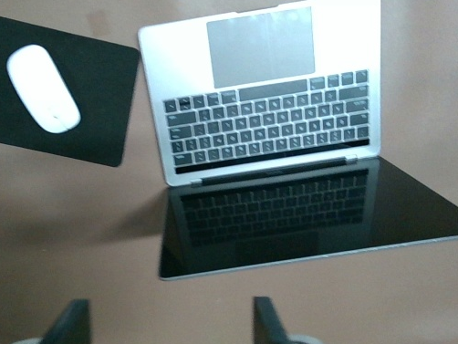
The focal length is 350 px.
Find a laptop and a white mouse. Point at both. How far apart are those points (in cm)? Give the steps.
Laptop: at (269, 91), depth ≈ 46.4 cm
White mouse: at (34, 74), depth ≈ 43.9 cm
Gap in the image plane ≈ 29.9 cm
Depth gap = 46.4 - 43.9 = 2.5 cm
Straight-line distance = √(gap in the image plane² + depth gap²) = √(29.9² + 2.5²) = 30.0 cm
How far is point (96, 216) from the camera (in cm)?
51.6
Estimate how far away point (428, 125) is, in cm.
48.6
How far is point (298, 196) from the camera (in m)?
0.424
